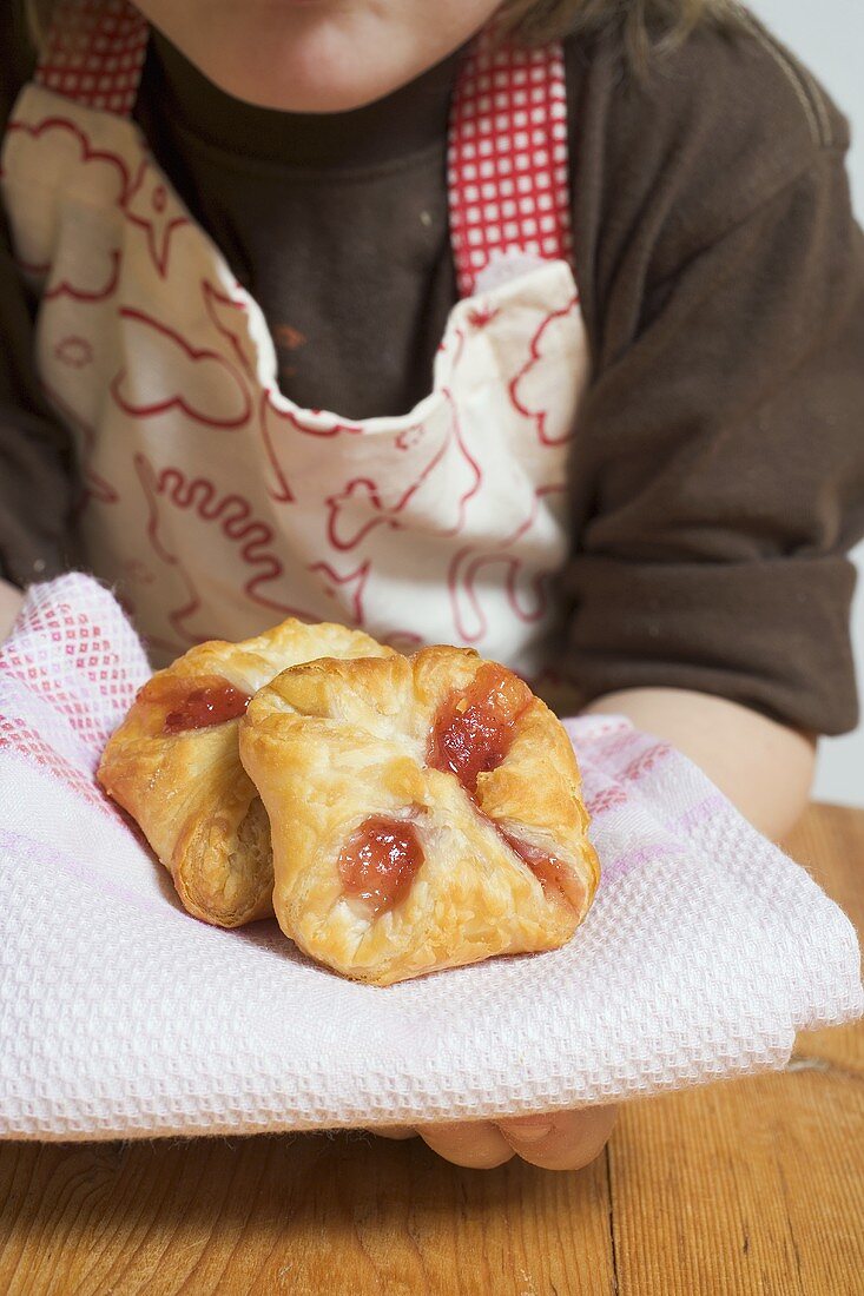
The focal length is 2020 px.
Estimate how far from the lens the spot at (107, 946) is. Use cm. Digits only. 46.4
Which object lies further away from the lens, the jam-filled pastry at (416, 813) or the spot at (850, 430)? spot at (850, 430)
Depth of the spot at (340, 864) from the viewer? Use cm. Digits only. 47.8
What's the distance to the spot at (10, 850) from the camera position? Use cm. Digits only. 48.1
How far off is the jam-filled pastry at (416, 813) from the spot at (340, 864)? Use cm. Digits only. 2.3
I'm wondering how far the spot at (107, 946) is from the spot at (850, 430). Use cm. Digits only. 34.4
